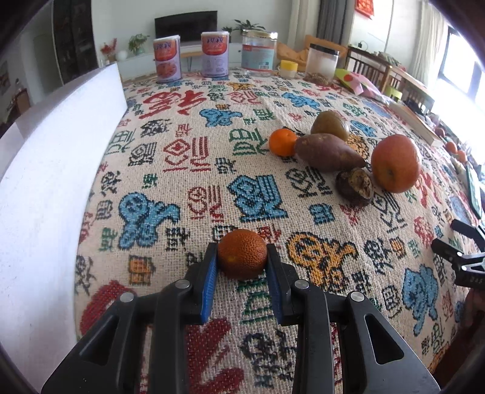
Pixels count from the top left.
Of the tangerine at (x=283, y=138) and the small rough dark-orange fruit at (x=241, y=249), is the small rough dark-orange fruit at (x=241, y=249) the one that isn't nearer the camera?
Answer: No.
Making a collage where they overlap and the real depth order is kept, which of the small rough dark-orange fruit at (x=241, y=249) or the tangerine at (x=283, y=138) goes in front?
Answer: The small rough dark-orange fruit.
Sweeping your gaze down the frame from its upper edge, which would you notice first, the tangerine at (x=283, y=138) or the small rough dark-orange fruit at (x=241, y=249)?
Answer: The tangerine.
